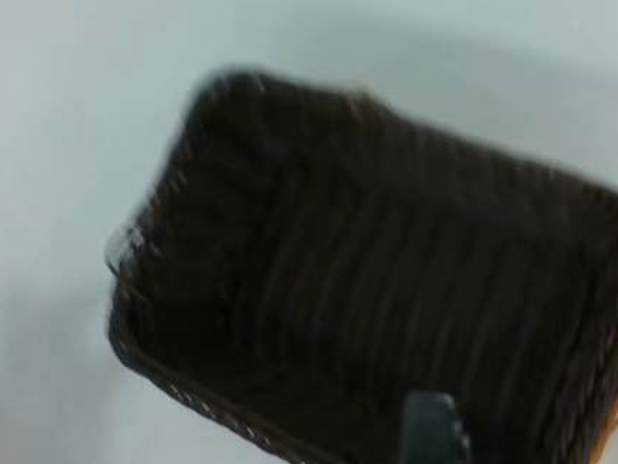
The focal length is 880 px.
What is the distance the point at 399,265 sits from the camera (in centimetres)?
61.1

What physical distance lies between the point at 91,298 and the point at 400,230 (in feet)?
0.856

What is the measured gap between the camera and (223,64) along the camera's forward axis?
27.74 inches

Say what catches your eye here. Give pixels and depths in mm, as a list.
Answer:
- black basket [387, 279]: 611 mm

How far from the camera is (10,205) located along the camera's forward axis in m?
0.749

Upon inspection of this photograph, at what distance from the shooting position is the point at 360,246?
0.622 metres

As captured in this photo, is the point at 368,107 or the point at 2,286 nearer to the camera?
the point at 368,107

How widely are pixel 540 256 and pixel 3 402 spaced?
43.7 centimetres

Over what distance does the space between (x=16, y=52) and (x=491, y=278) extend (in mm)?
462

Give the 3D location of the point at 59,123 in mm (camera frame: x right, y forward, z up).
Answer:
(-211, 747, 92)

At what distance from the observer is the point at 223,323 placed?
64.2 centimetres

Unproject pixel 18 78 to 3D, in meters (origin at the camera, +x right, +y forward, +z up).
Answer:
(-0.253, 0.769, 0.134)

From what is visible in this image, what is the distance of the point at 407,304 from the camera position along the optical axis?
0.603 m

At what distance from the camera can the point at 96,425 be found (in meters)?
0.685

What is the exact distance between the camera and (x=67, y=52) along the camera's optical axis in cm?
75.7

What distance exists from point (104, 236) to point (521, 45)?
357mm
